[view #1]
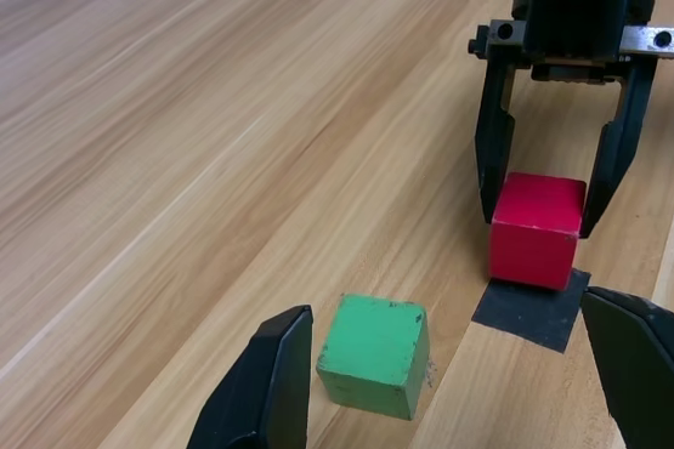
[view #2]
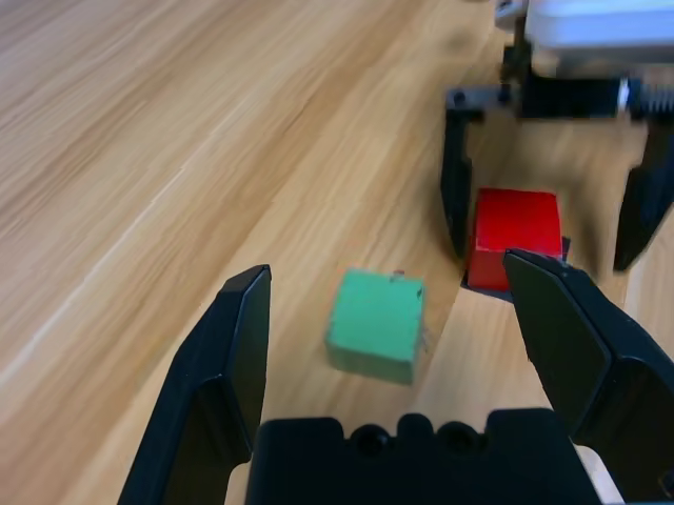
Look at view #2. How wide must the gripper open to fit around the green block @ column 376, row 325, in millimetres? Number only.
43
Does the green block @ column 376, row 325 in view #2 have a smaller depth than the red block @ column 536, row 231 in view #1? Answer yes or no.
yes
